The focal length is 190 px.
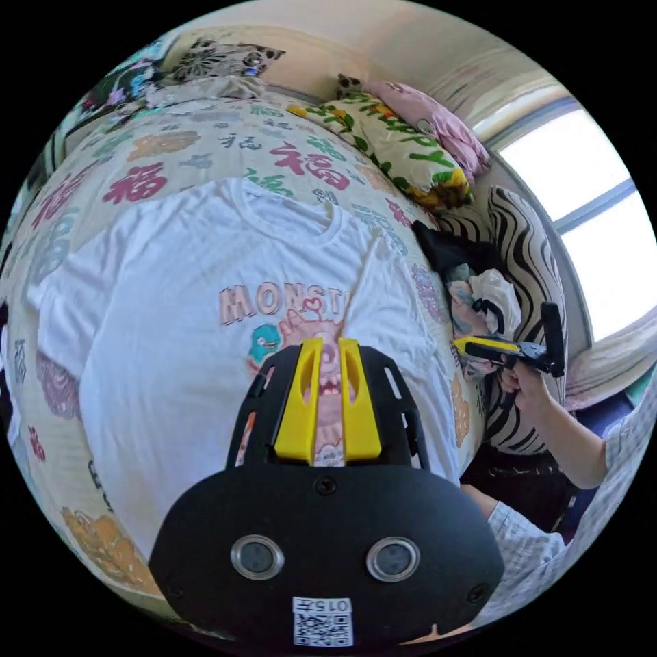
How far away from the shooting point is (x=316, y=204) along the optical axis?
0.293 meters

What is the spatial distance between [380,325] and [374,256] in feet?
0.447

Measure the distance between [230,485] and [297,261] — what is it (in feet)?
0.788

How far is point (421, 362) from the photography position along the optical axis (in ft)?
1.038

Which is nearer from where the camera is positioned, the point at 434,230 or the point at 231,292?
the point at 231,292

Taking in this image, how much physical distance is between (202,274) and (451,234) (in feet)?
2.356

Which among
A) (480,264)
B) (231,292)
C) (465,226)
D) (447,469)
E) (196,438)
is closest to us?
(196,438)

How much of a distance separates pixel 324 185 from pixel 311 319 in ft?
1.024

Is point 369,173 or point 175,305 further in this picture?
point 369,173

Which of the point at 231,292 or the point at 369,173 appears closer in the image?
the point at 231,292

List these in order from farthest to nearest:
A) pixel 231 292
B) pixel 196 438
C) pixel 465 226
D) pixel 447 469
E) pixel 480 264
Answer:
pixel 465 226, pixel 480 264, pixel 447 469, pixel 231 292, pixel 196 438

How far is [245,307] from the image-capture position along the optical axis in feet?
0.615

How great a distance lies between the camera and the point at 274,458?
6.0cm

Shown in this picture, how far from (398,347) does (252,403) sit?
0.260 metres

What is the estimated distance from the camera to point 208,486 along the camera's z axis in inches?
1.60

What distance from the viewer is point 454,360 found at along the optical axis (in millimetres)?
402

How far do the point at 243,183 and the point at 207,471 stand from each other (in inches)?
14.82

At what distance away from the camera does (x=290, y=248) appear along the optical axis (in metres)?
0.235

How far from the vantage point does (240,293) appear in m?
0.188

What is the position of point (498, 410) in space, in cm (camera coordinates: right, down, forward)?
(46.5, 21.1, 39.2)

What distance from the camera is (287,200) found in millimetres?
259

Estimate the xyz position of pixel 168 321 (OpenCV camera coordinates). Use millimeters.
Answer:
(-158, -13, 144)

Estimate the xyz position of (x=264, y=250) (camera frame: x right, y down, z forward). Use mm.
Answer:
(-84, -104, 214)
